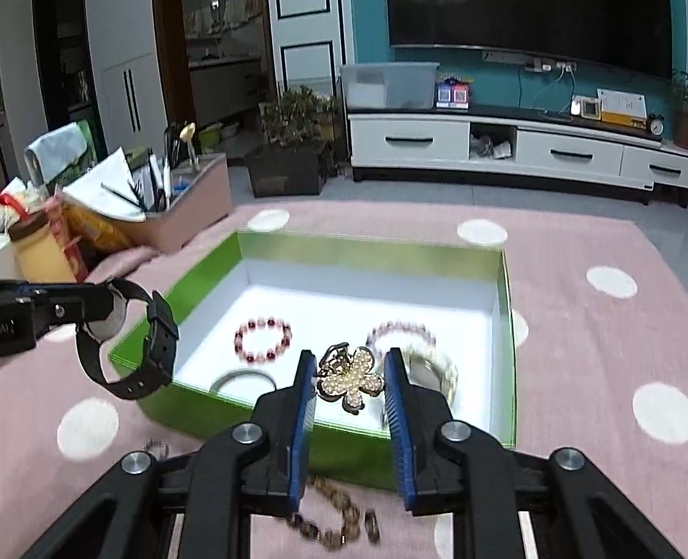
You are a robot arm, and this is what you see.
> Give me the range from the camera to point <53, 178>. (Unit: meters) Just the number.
0.523
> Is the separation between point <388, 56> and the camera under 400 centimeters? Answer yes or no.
Yes
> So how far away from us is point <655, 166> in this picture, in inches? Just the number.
55.8
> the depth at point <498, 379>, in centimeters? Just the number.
24.9
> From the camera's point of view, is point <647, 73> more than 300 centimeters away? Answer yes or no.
No
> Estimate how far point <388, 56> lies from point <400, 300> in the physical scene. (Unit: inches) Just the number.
75.6
